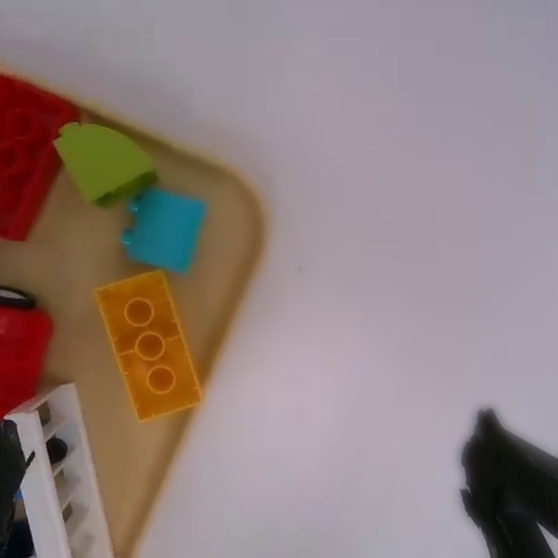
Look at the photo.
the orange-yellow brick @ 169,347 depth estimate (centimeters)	20.9
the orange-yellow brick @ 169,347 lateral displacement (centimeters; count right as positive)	-3.3
